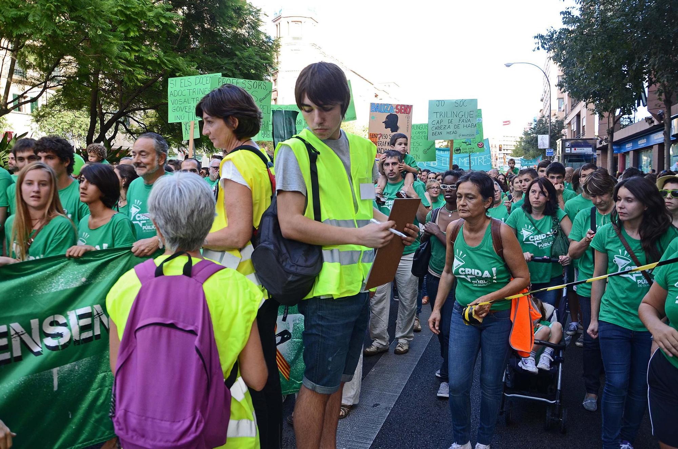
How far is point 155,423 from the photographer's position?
5.19 ft

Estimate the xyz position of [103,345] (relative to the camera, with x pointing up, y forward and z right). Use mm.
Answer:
(-723, 3174, -1406)

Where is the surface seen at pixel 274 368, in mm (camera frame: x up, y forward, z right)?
(-746, 2752, -337)

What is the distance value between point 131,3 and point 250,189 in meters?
14.8

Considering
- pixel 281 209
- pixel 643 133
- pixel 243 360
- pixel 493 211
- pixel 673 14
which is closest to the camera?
pixel 243 360

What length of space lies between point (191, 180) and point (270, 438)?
1.57m

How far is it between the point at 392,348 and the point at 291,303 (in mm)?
3876

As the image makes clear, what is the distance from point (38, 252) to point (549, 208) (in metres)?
4.55

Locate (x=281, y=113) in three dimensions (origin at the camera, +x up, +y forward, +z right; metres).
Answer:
(1.74, 8.30, -0.89)

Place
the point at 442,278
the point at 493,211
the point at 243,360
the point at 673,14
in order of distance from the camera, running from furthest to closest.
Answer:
the point at 673,14 → the point at 493,211 → the point at 442,278 → the point at 243,360

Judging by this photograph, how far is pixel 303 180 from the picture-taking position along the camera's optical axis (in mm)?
2322

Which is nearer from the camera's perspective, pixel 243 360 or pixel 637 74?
pixel 243 360

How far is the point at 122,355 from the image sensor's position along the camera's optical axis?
5.38 feet

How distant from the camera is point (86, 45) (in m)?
14.1

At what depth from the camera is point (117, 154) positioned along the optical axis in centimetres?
1435

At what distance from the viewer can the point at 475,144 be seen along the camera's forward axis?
591 inches

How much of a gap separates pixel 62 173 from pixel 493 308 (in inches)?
138

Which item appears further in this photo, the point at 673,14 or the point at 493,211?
the point at 673,14

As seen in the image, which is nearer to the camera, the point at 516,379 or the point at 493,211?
the point at 516,379

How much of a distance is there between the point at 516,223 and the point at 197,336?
178 inches

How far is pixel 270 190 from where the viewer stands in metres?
2.74

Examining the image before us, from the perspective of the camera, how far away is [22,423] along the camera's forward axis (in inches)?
112

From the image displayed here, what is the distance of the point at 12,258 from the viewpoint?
2.92 m
